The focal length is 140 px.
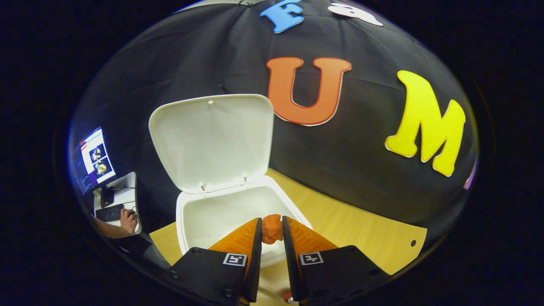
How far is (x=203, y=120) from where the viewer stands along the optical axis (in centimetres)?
18.0

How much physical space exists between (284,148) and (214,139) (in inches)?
15.38

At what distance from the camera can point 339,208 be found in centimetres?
49.8

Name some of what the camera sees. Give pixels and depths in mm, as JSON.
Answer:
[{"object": "raised lid", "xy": [212, 140], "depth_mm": 207}, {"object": "bin", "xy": [187, 221], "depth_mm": 213}, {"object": "crumpled paper", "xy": [272, 228], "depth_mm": 115}]

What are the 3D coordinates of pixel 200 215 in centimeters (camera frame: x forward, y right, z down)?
(26.6, -17.5, 15.7)

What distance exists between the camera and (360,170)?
1.315 ft

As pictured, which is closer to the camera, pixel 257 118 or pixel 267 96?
pixel 257 118

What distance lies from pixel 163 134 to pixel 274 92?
0.457 metres

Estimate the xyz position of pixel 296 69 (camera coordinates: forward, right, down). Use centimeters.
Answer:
(40.0, 8.5, -37.1)

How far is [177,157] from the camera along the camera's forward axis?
19.0 centimetres

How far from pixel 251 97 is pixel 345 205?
589 millimetres

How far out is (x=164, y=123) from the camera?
0.147 metres

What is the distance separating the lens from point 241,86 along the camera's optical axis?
56.7cm

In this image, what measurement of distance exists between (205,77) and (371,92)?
2.446ft

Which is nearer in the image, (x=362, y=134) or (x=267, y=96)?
(x=362, y=134)

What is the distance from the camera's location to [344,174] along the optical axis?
1.465 feet

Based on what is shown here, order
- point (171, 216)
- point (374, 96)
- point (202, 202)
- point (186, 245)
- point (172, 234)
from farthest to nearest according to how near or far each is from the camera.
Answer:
point (171, 216) → point (172, 234) → point (374, 96) → point (202, 202) → point (186, 245)

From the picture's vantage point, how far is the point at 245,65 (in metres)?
0.496
